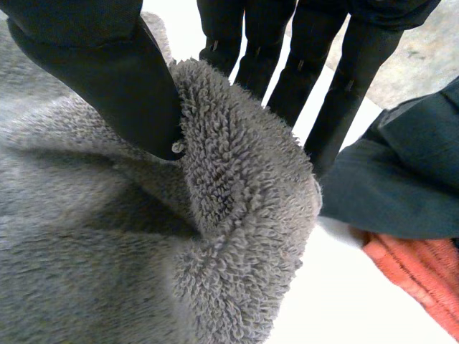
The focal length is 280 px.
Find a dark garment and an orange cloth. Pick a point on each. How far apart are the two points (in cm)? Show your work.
Dark garment: pixel (394, 179), depth ≈ 23.3 cm
Orange cloth: pixel (423, 276), depth ≈ 23.7 cm
Offset across the image ≈ 8.6 cm
Depth offset = 23.7 − 23.3 = 0.4 cm
Distance = √(offset across the image² + depth offset²) = √(8.6² + 0.4²) = 8.6 cm
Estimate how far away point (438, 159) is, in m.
0.21
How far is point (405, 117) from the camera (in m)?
0.22
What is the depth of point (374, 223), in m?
0.21
